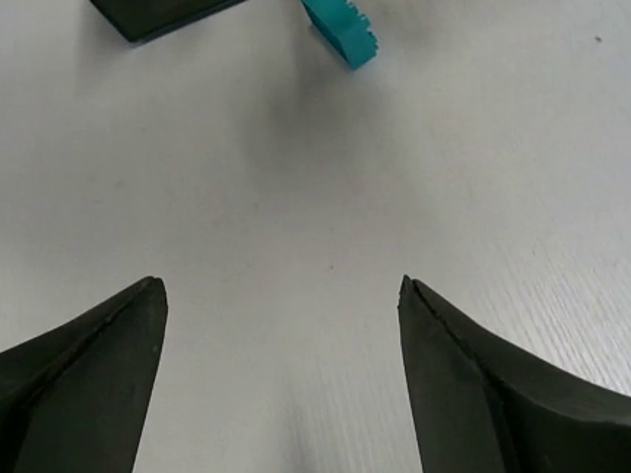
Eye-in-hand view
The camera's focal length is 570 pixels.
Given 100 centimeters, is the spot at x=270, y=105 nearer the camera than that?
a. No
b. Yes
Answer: b.
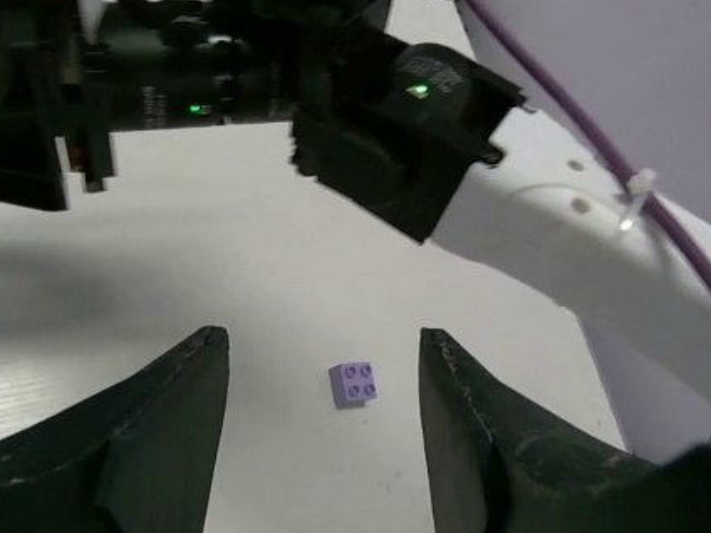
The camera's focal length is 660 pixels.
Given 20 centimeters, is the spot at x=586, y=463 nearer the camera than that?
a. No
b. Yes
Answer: b.
